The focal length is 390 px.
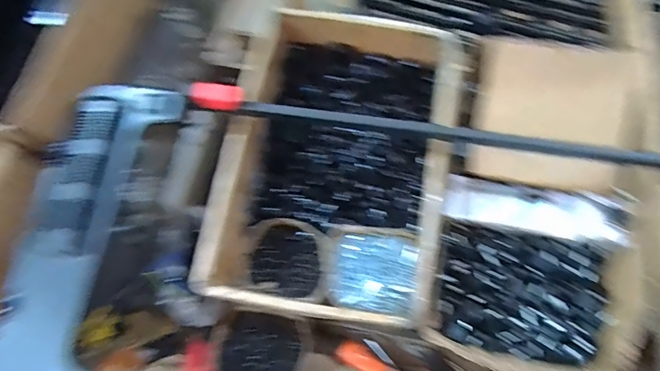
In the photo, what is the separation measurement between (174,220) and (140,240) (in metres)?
0.066

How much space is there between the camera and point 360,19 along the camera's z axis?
2.425 ft

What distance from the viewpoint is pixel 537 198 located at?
685mm

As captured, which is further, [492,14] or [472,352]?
[492,14]

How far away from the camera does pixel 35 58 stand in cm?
65.5

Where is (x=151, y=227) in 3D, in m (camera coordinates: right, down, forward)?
(-0.296, 0.073, 0.689)

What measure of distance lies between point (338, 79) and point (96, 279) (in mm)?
536

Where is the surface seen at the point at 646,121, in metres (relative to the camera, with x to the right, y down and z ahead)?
(0.535, -0.108, 0.613)

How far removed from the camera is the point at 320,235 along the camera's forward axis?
2.303ft

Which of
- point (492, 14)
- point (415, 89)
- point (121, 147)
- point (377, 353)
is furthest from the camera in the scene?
point (492, 14)

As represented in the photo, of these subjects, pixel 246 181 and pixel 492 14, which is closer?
pixel 246 181

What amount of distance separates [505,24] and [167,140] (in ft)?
4.055

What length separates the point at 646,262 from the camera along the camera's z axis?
0.572 meters

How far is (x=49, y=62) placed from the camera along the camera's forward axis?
2.153ft

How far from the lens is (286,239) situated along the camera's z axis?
0.718 metres

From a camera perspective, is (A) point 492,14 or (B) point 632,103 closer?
(B) point 632,103

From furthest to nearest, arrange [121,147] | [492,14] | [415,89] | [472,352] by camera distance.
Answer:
1. [492,14]
2. [415,89]
3. [121,147]
4. [472,352]

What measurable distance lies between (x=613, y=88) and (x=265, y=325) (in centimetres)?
72.1

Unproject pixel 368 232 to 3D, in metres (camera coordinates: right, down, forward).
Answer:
(0.073, 0.088, 0.714)

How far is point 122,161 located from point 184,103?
0.429 ft

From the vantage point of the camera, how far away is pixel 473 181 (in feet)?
2.293

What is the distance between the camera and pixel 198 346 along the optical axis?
2.491 feet

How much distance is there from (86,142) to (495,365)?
71.0 centimetres
